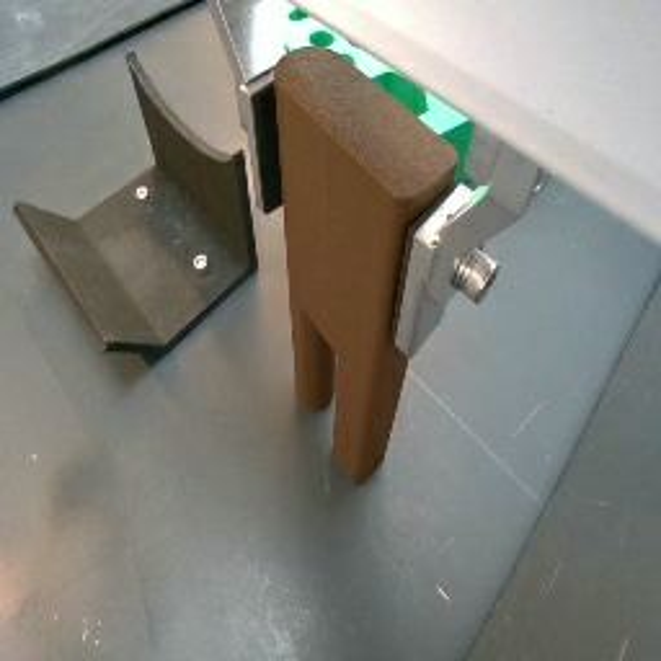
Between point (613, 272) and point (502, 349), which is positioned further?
point (613, 272)

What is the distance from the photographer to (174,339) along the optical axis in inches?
10.08

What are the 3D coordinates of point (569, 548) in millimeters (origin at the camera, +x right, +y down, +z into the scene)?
(116, 77, 188)

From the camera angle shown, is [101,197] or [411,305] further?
[101,197]

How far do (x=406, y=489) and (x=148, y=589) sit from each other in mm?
139

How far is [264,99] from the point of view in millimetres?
135

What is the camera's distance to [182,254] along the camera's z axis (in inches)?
11.22

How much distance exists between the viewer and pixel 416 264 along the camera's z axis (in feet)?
0.362

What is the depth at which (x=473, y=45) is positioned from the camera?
72 millimetres

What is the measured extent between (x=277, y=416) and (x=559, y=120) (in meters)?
0.198

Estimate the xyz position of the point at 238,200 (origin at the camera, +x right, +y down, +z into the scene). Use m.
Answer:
(-0.052, -0.060, 0.248)

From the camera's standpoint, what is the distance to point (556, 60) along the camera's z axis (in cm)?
6.3

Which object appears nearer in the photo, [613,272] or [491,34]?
[491,34]

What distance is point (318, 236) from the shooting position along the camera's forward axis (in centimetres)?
14.4

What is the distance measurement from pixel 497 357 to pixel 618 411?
6.8 cm

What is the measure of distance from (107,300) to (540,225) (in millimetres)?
315

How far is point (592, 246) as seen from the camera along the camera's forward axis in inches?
12.00

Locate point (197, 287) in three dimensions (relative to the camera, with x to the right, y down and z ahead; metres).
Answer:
(-0.085, -0.022, 0.272)

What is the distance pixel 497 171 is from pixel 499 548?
174 millimetres

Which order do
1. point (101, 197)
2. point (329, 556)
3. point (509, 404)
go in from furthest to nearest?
point (101, 197)
point (509, 404)
point (329, 556)

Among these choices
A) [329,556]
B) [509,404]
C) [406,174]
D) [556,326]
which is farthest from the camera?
[556,326]

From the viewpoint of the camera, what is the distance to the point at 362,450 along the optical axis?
196mm

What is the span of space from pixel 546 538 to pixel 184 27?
48.4 centimetres
